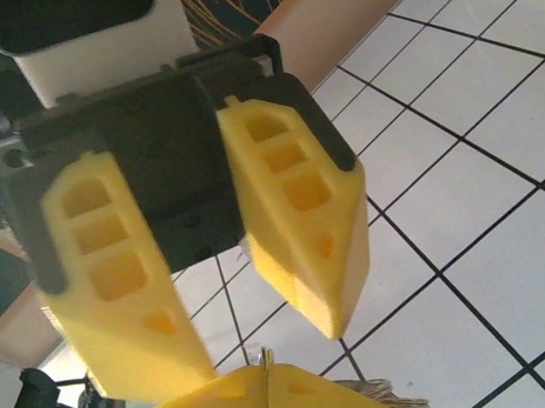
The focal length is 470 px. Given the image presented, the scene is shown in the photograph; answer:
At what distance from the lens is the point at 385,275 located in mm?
411

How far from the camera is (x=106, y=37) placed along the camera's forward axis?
0.430ft

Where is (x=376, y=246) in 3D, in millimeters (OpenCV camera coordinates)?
(97, 40, 439)

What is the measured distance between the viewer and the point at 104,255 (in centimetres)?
9.9

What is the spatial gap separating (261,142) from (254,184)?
13 mm

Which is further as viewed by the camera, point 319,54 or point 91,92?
point 319,54

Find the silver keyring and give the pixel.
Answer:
[266,355]

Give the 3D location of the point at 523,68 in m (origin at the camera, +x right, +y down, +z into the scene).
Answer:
(0.231, -0.125, 0.438)

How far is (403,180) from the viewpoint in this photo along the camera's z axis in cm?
46.5

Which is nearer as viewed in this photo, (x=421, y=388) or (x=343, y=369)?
(x=421, y=388)

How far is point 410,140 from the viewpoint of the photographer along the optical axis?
0.491 meters

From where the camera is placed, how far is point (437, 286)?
0.370 meters

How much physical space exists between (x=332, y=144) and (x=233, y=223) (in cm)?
6.4

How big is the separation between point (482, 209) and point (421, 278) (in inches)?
2.89

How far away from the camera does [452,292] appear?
1.172 ft

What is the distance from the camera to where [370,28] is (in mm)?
732

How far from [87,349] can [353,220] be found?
6.3 cm

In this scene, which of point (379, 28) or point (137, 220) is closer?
point (137, 220)
